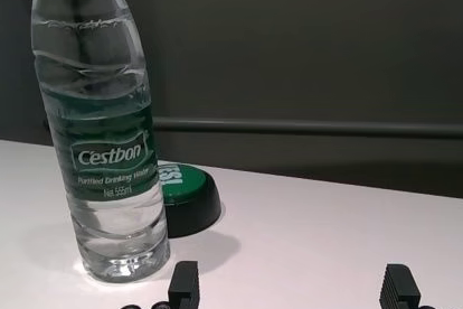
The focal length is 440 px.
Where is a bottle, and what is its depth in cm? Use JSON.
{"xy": [92, 73], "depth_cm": 23.8}
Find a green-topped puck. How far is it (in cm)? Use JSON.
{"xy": [194, 207], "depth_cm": 36.3}
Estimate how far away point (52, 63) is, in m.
0.237
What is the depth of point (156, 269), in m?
0.320
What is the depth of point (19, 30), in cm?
66.5
